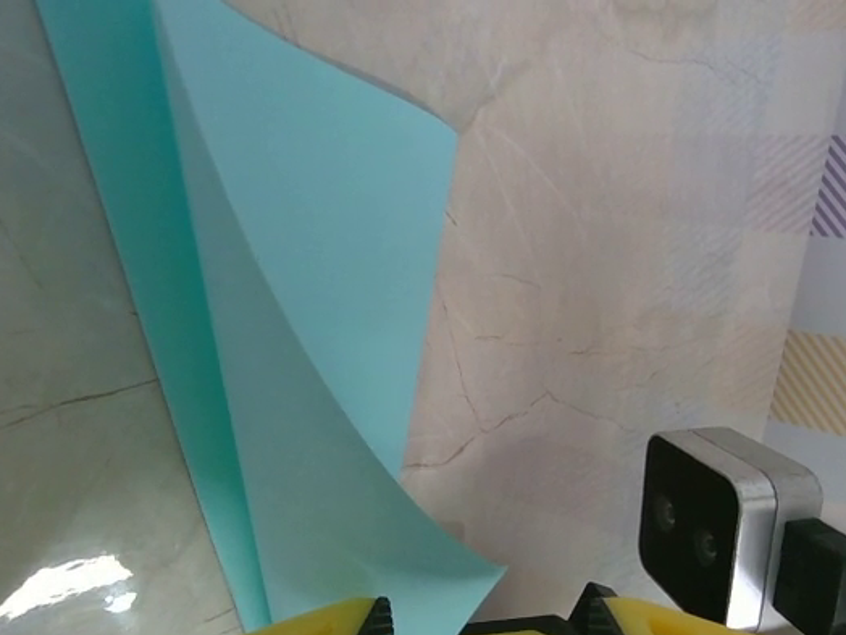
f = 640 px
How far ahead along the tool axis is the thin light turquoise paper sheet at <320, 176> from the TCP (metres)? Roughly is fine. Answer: 0.05 metres
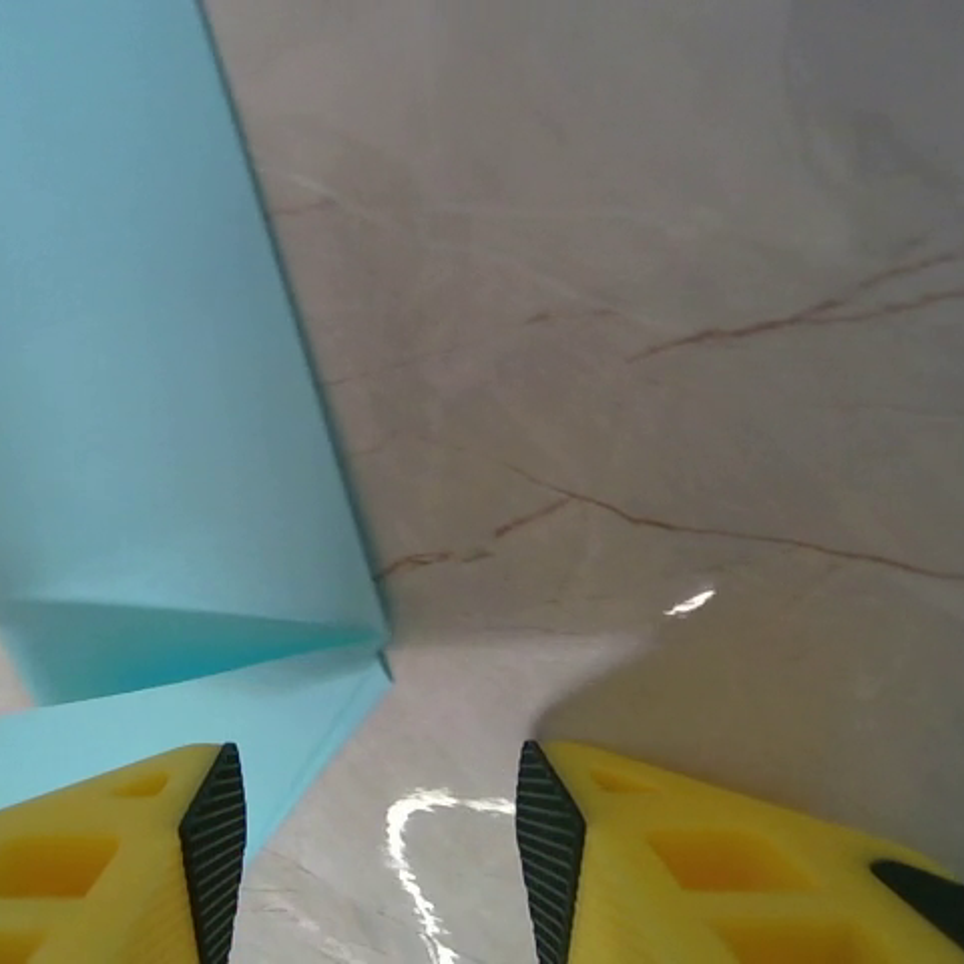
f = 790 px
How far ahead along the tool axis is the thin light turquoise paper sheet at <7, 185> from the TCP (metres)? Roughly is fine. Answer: 0.04 metres
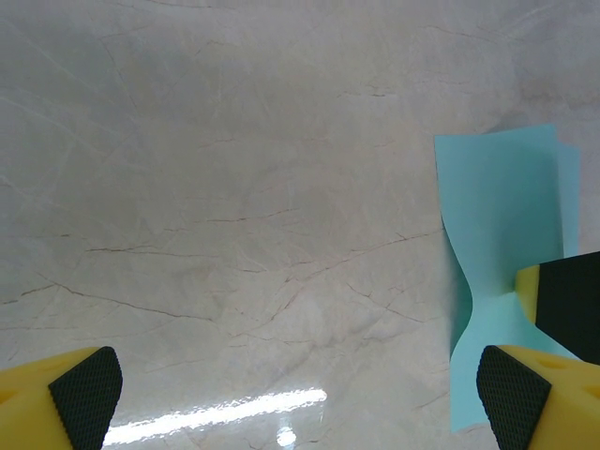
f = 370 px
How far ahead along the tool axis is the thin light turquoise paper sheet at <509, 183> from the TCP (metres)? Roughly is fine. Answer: 0.17 metres
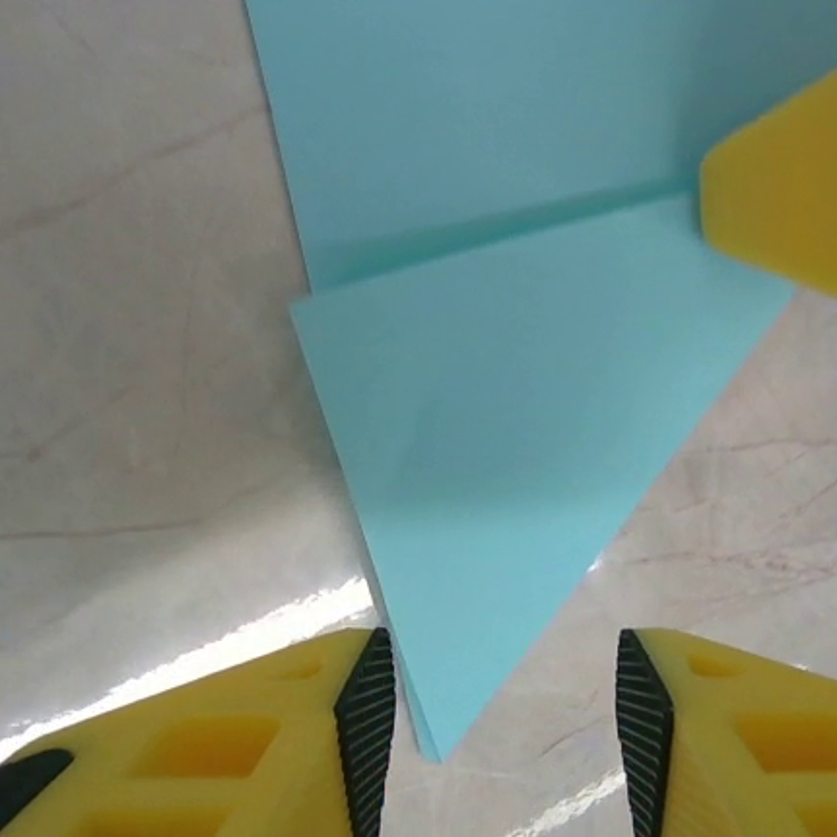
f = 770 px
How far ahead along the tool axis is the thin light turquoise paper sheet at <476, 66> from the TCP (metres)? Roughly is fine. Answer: 0.07 metres
